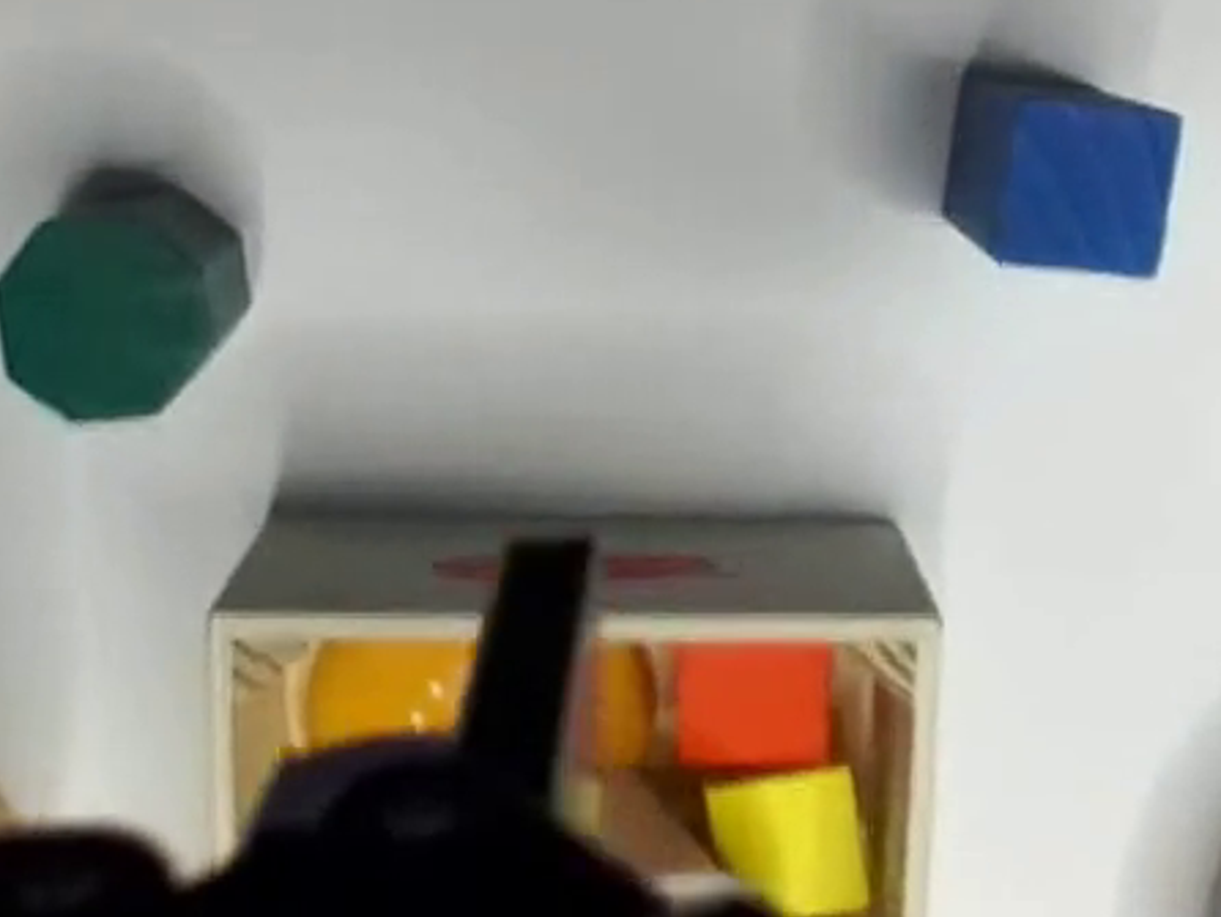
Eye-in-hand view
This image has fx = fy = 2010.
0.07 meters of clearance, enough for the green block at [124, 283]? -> yes
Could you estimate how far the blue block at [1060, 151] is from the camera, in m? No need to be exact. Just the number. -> 0.37
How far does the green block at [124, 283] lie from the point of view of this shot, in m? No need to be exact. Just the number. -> 0.36
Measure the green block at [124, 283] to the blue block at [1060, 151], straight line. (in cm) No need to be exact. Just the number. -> 17
